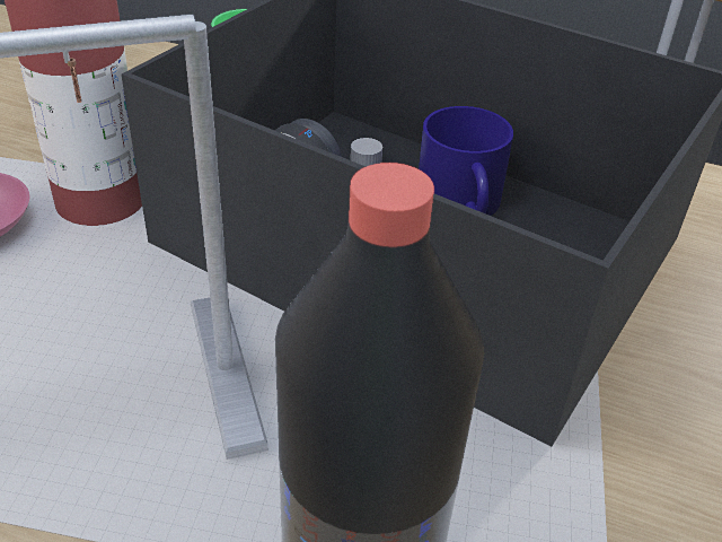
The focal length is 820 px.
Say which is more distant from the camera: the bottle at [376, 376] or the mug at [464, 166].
The mug
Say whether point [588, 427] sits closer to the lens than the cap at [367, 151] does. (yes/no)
Yes
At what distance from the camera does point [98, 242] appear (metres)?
0.752m
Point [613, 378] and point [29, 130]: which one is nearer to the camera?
Point [613, 378]
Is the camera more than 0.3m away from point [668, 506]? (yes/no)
Yes
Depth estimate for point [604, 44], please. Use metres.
0.725m
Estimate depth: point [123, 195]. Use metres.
0.764m
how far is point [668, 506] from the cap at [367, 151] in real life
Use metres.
0.447m
